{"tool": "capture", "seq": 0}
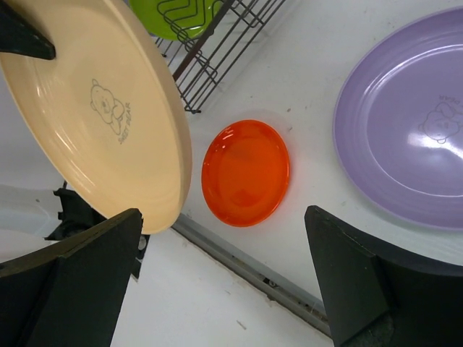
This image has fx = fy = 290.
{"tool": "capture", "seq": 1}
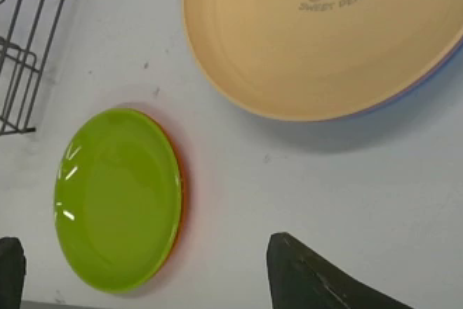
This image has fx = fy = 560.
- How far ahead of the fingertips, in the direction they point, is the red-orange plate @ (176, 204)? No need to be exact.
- Roughly 171 millimetres.
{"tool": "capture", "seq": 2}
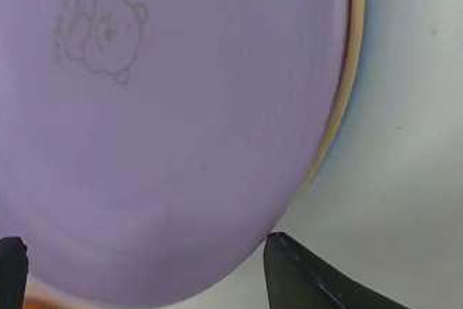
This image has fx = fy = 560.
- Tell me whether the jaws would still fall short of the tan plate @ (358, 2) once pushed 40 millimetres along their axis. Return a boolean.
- true
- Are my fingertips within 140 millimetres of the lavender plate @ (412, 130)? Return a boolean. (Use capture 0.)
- false
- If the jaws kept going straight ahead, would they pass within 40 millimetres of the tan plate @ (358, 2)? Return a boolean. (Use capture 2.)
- false
